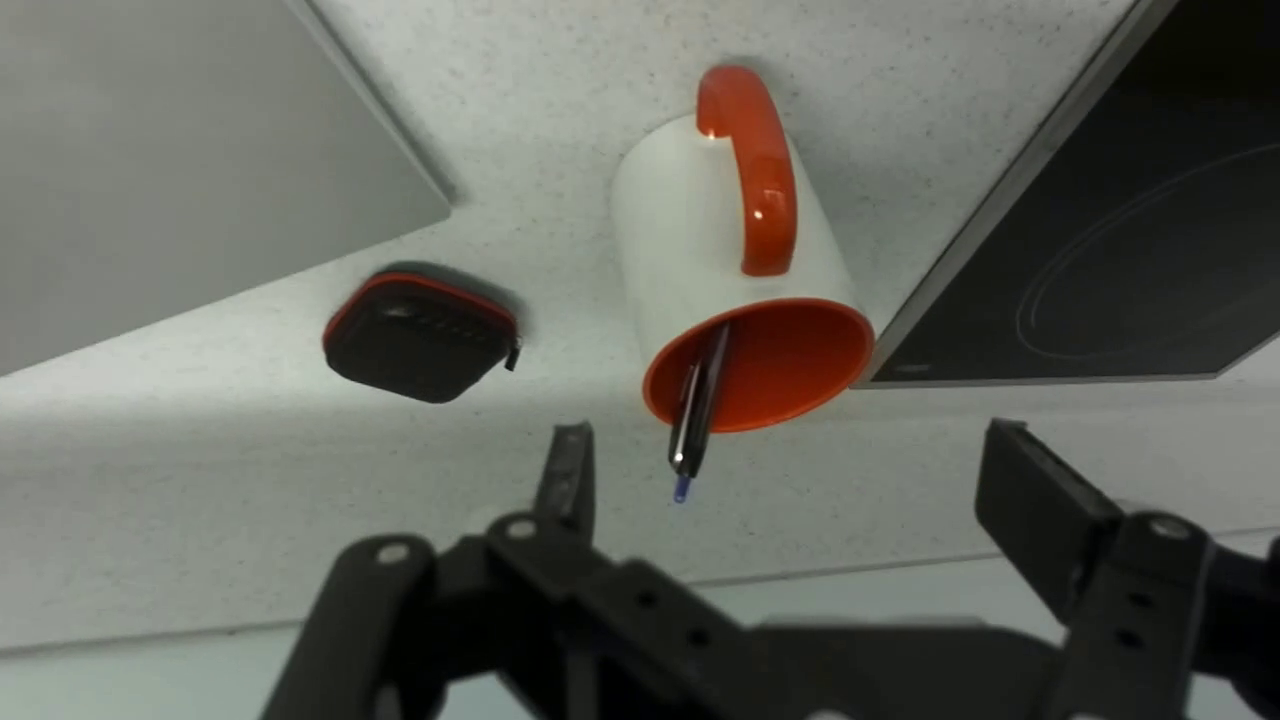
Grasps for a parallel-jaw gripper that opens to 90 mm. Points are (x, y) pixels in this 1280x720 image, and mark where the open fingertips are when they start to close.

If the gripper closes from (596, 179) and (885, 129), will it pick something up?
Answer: No

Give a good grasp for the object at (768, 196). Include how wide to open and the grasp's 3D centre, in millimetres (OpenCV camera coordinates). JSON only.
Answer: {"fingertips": [[618, 338], [872, 274]], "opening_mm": 90, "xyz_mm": [34, -20, 255]}

